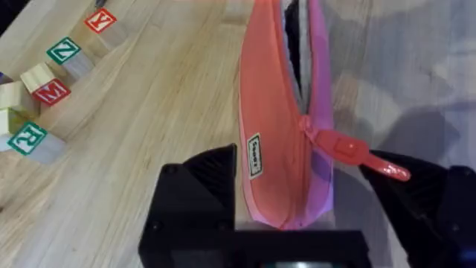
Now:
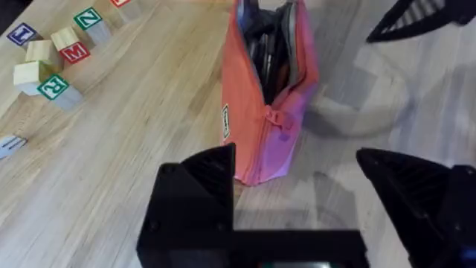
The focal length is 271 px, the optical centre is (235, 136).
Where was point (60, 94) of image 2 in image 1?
[37, 145]
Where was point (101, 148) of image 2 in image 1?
[95, 206]
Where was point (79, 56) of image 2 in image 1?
[57, 95]
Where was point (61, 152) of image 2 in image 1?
[46, 218]
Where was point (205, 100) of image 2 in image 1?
[215, 128]
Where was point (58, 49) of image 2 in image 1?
[30, 91]
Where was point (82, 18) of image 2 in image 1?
[57, 51]
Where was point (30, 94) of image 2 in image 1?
[2, 149]
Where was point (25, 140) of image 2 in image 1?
[0, 209]
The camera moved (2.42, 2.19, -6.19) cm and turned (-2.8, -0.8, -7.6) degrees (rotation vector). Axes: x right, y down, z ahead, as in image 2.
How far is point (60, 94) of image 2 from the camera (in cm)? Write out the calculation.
In image 1: (37, 145)
Lens distortion: small
Corrected for the turn = (37, 145) rotated by (2.8, 0.8, 7.6) degrees = (44, 106)
Disparity in x = 44 - 60 = -16 px
Pixels from centre = 44 - 235 = -191 px
Depth = (focal length * move right - pixels from centre * move ahead) / disparity = (271 * 2.42 - (-191) * (-6.19)) / (-16) = (655.82 - 1182.29) / (-16) = -526.47 / (-16) = 32.9 cm
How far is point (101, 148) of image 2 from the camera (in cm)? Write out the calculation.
In image 1: (95, 206)
Lens distortion: small
Corrected for the turn = (95, 206) rotated by (2.8, 0.8, 7.6) degrees = (94, 173)
Disparity in y = 173 - 148 = 25 px
Pixels from centre = 173 - 136 = 37 px
Depth = (focal length * move down - pixels from centre * move ahead) / disparity = (271 * 2.19 - 37 * (-6.19)) / 25 = (593.49 - (-229.03)) / 25 = 822.52 / 25 = 32.9 cm
